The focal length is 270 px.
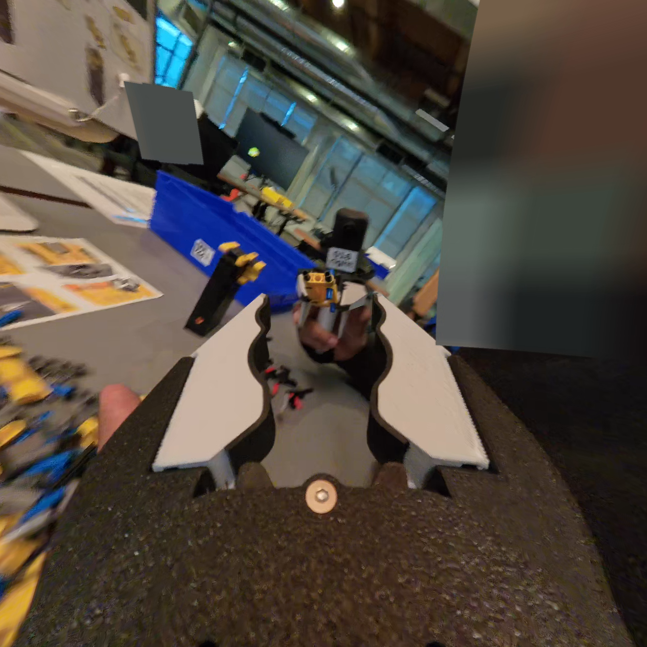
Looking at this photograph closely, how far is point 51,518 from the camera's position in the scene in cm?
12.9

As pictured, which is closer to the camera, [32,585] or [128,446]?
[128,446]

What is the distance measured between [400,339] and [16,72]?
36.7 centimetres

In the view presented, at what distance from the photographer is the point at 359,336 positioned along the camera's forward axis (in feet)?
1.19

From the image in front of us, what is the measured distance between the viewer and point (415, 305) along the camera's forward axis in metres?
2.72

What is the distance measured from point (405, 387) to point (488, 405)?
0.02m

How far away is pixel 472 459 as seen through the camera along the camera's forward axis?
0.204 ft

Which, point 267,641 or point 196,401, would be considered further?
point 196,401

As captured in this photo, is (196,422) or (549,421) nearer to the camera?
(196,422)

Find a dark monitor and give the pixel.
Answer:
(269, 147)

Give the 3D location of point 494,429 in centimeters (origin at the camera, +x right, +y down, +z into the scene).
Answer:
(4.3, 2.7, 6.8)

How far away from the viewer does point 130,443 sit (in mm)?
65

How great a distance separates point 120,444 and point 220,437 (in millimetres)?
24

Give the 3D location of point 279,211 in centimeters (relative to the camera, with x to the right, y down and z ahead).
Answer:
(-71.3, -179.9, 437.1)

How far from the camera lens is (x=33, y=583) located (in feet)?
0.37

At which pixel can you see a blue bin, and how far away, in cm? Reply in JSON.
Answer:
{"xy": [210, 224], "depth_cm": 45.2}

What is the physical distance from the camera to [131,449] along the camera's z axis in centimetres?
6.4

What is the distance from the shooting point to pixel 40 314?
8.96 inches

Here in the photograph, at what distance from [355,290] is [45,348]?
10.36 inches
